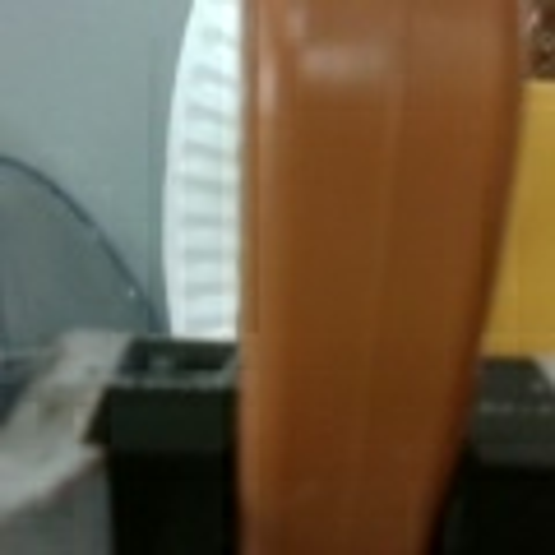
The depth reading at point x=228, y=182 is 0.17 m.
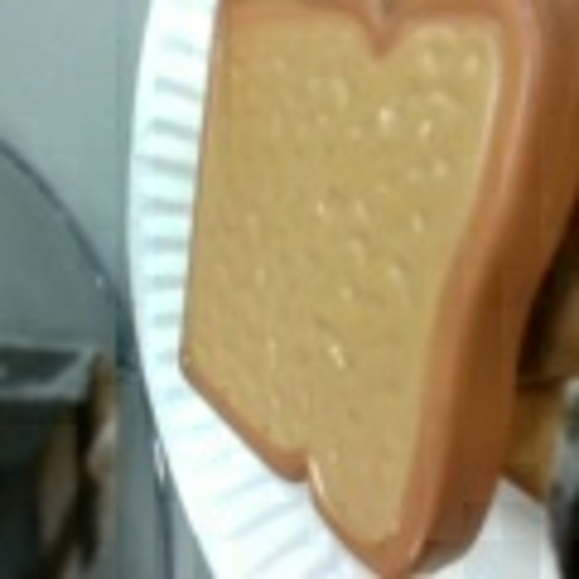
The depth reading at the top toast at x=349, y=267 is 0.11 m.
